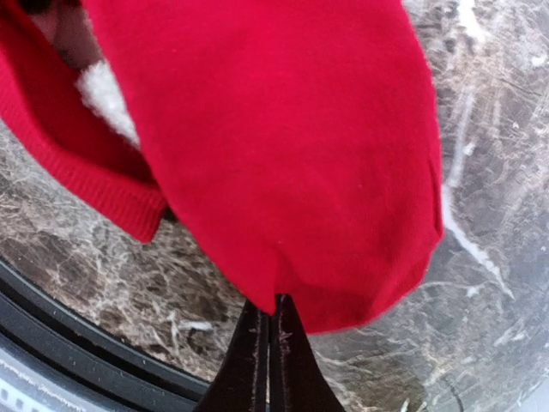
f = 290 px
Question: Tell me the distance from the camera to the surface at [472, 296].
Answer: 0.112 m.

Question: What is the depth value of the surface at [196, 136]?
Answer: 0.068 m.

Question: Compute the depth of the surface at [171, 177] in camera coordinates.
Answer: 0.069 m.

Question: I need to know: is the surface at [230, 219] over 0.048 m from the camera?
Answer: Yep.

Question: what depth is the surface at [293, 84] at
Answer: 0.068 m.

